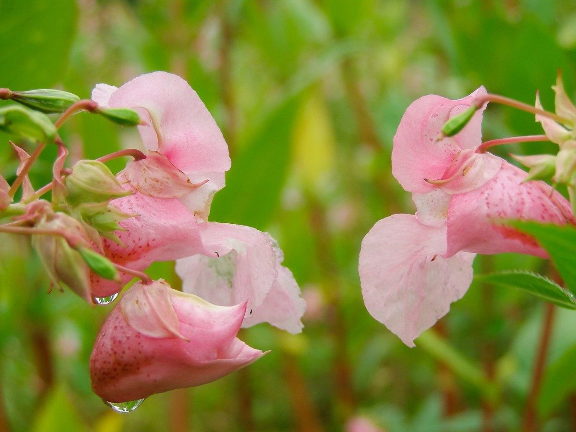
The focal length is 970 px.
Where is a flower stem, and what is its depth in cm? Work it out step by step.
Pixel: (521, 107)
Opposite edges: (475, 98), (571, 121)
Size in pixels = √((571 - 475)² + (121 - 98)²) = 99 px
True size ≈ 1.2 cm
Depth = focal length · true size / size in pixels = 970 · 1.2 / 99 = 11.8 cm
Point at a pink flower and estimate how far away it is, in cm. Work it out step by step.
Pixel: (186, 208)
Opposite edges: (124, 86), (256, 323)
Size in pixels = √((256 - 124)² + (323 - 86)²) = 271 px
True size ≈ 3.7 cm
Depth = focal length · true size / size in pixels = 970 · 3.7 / 271 = 13.2 cm
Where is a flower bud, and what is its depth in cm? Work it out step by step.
Pixel: (64, 254)
Opposite edges: (49, 215), (89, 302)
Size in pixels = √((89 - 49)² + (302 - 215)²) = 96 px
True size ≈ 1.1 cm
Depth = focal length · true size / size in pixels = 970 · 1.1 / 96 = 11.1 cm
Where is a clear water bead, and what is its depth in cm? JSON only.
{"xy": [124, 405], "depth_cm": 13.1}
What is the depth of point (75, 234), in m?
0.112
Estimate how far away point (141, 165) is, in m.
0.130
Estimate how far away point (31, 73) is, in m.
0.164
